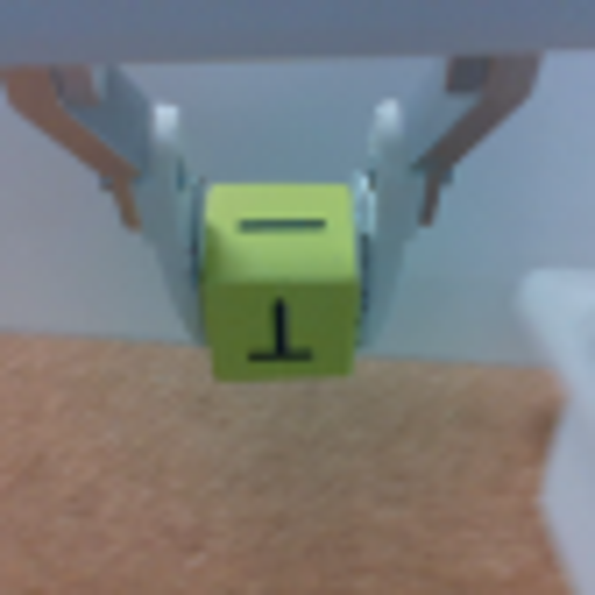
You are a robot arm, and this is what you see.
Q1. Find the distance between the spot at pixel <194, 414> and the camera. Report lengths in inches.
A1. Its depth is about 15.8 inches.

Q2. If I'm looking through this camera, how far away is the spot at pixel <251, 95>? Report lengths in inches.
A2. I'd say 15.8 inches.

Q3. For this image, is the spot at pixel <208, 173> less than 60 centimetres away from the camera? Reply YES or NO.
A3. YES

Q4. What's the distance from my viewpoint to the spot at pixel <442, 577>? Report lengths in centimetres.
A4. The camera is 33.1 centimetres from the spot at pixel <442, 577>.

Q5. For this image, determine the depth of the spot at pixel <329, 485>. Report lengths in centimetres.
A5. It's 36.9 centimetres away.

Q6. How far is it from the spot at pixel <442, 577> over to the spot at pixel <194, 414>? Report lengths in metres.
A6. Around 0.151 metres.

